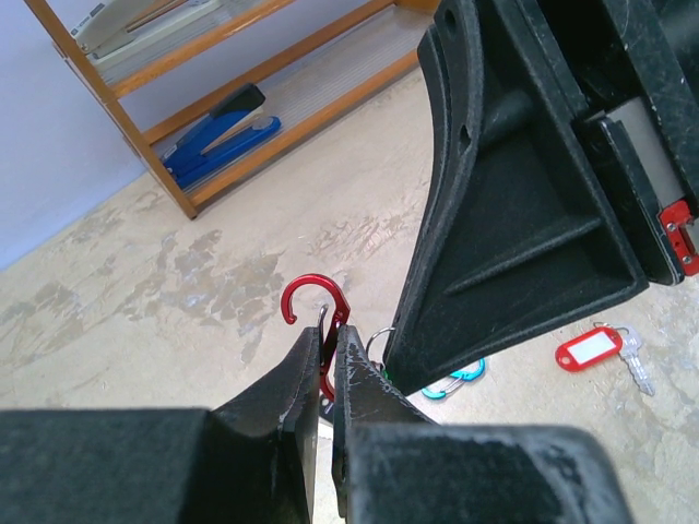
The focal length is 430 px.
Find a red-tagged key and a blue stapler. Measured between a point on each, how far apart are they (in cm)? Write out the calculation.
Red-tagged key: at (601, 343), depth: about 30.5 cm
Blue stapler: at (234, 128), depth: about 51.2 cm
Offset across the image: about 39.3 cm
Depth offset = 51.2 - 30.5 = 20.7 cm
Distance = sqrt(offset across the image^2 + depth offset^2) = sqrt(39.3^2 + 20.7^2) = 44.4 cm
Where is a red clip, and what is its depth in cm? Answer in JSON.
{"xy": [341, 316], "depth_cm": 14.3}
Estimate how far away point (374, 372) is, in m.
0.10
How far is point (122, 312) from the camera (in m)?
0.42
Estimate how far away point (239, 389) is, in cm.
34.5
